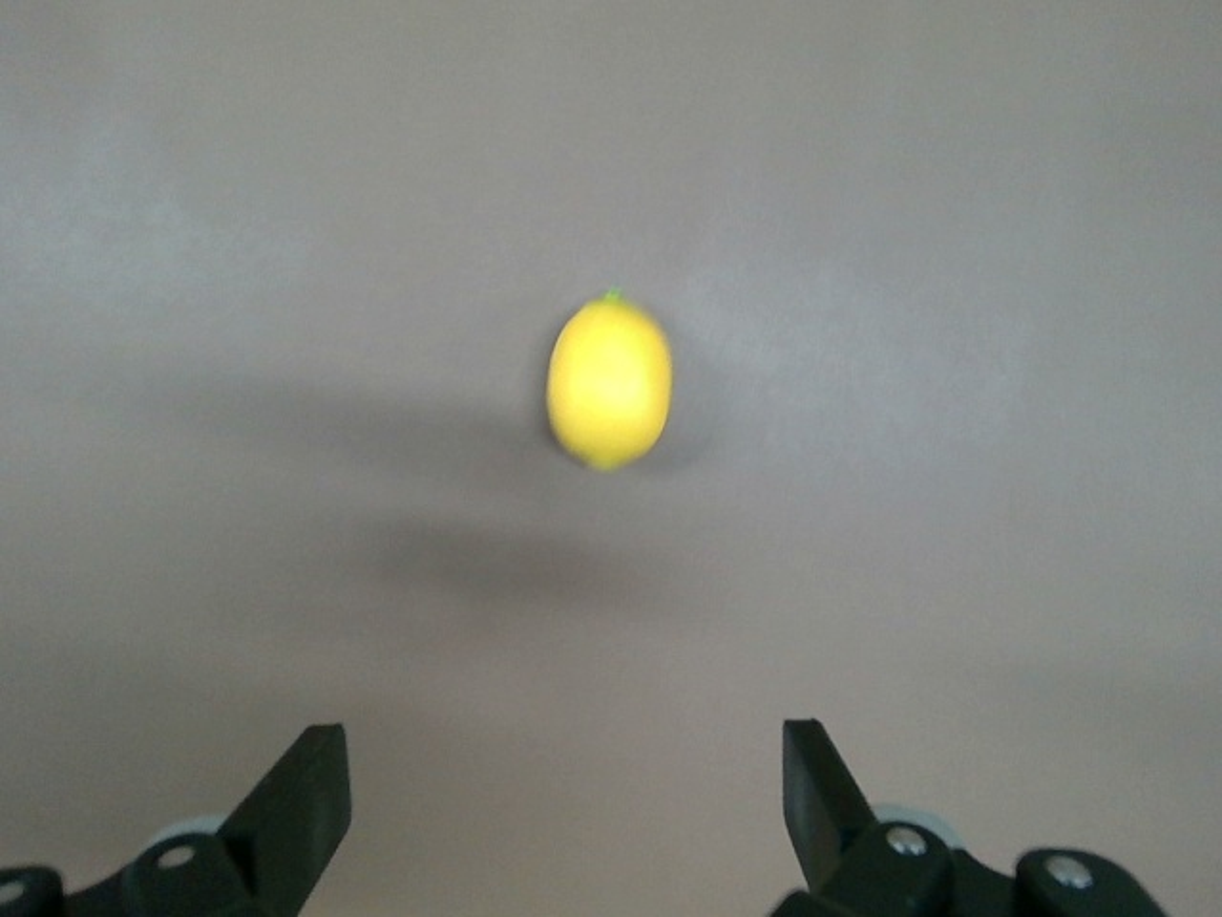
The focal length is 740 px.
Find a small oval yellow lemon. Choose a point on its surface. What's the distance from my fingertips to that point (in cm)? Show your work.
Where the fingertips would meet: pixel (567, 730), depth ≈ 16.4 cm
Small oval yellow lemon: pixel (608, 373), depth ≈ 34.5 cm
Ahead = object depth − fingertip depth = 34.5 − 16.4 = 18.1 cm
Right of the fingertips ≈ 0.7 cm
Down from the fingertips ≈ -10.1 cm
Total distance = √(ahead² + right² + down²) = √(18.1² + 0.7² + (-10.1)²) = 20.7 cm
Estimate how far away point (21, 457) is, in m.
0.415
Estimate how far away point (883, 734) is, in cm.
40.9
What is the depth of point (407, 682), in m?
0.416
